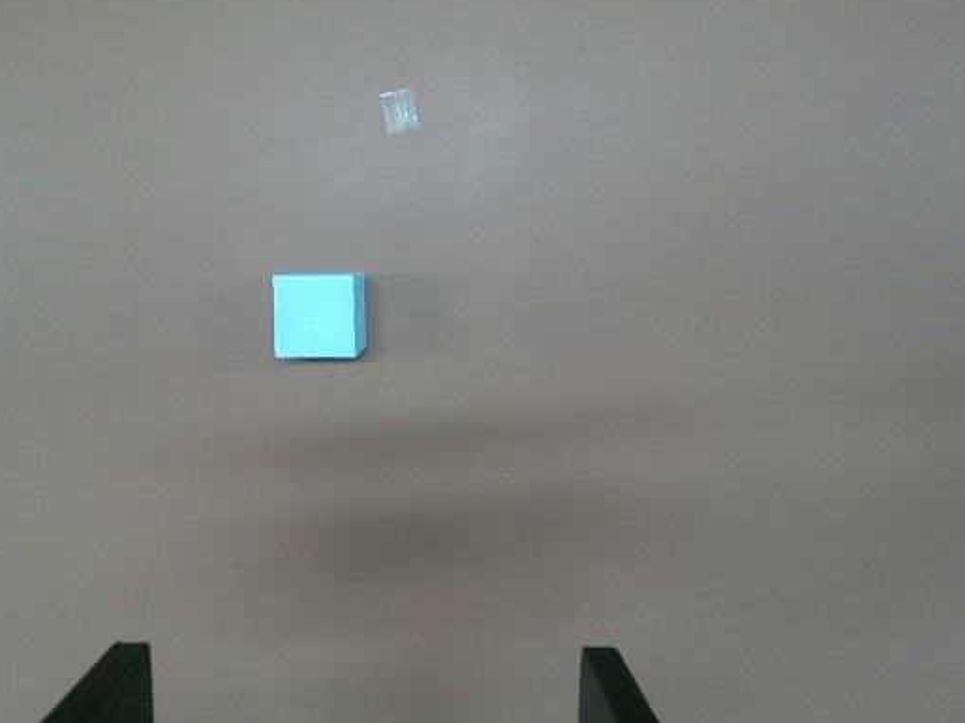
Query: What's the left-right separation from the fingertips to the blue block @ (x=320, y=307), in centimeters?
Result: It comes to 6.1 centimeters left.
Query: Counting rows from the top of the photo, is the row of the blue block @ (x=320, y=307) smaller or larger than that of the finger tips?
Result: The row number is smaller for the blue block @ (x=320, y=307).
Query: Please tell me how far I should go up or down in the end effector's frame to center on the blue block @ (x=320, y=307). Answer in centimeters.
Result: It's 8.7 centimeters up.
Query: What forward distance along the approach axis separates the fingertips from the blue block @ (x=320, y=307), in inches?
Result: Still 15.1 inches.
